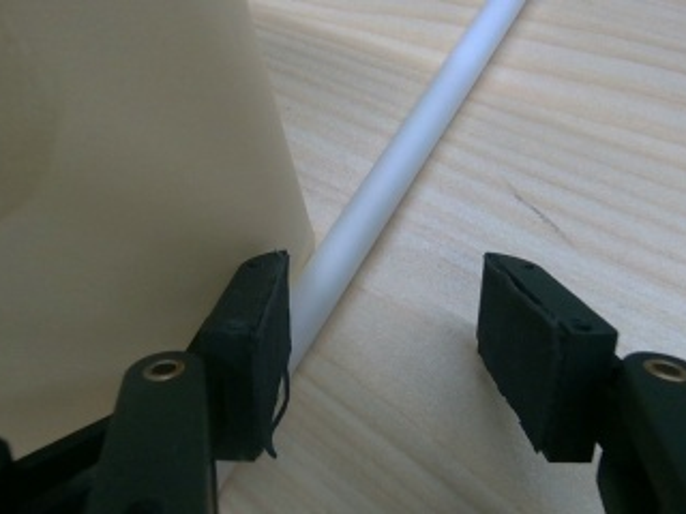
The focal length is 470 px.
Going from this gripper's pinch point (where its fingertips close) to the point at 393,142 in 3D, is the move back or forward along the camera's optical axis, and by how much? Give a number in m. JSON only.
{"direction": "forward", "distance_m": 0.034}

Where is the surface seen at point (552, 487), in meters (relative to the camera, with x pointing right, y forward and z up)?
(0.044, 0.098, -0.049)

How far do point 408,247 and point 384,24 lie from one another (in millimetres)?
98

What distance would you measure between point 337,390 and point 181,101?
7.4cm

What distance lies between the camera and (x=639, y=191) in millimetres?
128

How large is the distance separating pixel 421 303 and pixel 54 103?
0.294 feet

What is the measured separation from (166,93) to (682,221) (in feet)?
0.421

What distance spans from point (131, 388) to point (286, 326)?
0.033 meters

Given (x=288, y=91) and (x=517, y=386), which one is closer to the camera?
(x=517, y=386)

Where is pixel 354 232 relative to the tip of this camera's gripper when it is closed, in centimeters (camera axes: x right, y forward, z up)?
(-0.6, 1.8, 1.3)

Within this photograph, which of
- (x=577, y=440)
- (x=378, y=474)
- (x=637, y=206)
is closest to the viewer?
(x=577, y=440)

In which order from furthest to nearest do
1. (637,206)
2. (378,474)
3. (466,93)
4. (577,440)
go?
(466,93)
(637,206)
(378,474)
(577,440)

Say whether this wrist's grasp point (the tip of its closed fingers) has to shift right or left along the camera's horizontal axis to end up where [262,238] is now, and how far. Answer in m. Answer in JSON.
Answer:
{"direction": "left", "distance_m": 0.026}

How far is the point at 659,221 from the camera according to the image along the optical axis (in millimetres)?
122

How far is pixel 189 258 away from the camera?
0.087m

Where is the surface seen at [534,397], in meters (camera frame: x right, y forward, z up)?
(0.031, 0.074, -0.022)

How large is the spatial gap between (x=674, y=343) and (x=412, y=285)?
6.2 centimetres

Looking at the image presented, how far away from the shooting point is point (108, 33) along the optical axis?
6.6 cm

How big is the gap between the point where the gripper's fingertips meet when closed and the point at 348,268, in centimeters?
1.6

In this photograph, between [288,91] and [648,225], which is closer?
[648,225]

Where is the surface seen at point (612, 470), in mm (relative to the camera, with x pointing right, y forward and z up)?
(38, 66, -30)

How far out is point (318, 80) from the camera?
0.549ft

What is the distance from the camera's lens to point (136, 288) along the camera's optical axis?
3.73 inches

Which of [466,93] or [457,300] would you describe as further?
[466,93]

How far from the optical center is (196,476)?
49 millimetres

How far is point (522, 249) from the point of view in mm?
125

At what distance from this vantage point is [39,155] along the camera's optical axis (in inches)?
2.66
